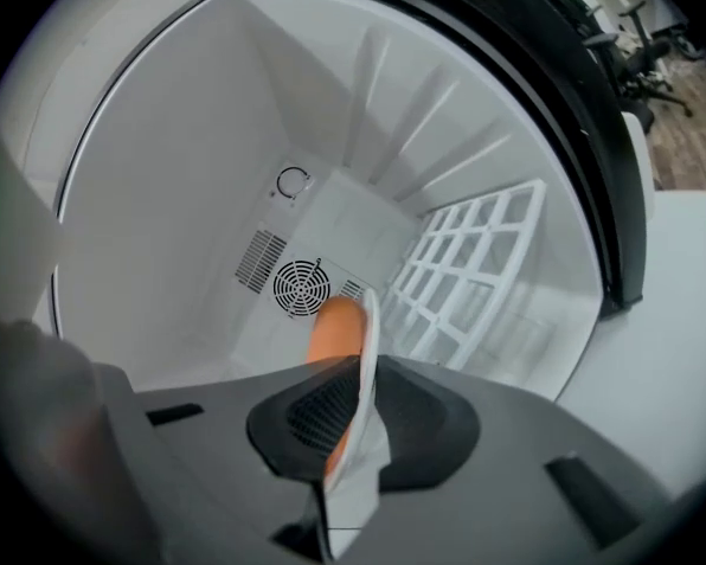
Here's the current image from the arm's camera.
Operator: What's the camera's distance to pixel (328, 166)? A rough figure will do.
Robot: Approx. 22 cm
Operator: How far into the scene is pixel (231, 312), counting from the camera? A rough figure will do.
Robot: Approx. 25 cm
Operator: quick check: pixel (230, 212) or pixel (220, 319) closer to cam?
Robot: Pixel (230, 212)
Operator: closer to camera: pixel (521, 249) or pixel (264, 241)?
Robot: Pixel (521, 249)
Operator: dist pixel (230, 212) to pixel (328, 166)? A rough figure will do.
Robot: Approx. 15 cm
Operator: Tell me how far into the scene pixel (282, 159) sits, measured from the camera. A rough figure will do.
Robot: Approx. 21 cm
